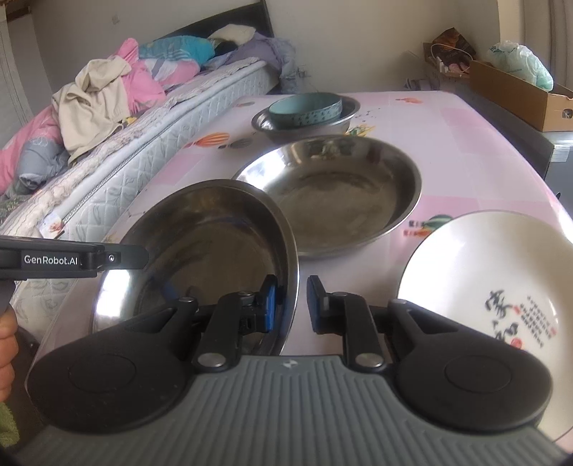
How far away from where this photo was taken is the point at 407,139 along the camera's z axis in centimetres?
35.9

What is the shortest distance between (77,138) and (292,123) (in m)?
0.85

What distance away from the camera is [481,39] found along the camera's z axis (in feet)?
3.11

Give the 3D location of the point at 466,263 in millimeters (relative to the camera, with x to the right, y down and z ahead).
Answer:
(132, 33, 168)

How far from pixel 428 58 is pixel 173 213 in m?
1.82

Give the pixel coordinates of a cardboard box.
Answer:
[516, 93]

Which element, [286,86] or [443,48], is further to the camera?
[286,86]

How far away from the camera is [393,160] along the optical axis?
26.9 cm

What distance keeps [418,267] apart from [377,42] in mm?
1865

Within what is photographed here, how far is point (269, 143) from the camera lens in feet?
1.44

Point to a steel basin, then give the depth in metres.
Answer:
(304, 131), 0.337 metres

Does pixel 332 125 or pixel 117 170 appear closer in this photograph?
pixel 332 125

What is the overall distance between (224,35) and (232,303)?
6.439ft

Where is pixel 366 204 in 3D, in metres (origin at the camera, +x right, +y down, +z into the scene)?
(0.078, -0.015, 0.264)

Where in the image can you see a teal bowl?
(304, 106)

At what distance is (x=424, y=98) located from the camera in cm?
49.4

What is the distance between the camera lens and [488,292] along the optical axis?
151 mm

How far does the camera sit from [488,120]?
692mm

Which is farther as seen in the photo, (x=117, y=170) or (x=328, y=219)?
(x=117, y=170)

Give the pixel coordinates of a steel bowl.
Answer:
[207,244]

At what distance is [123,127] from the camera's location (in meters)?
0.73
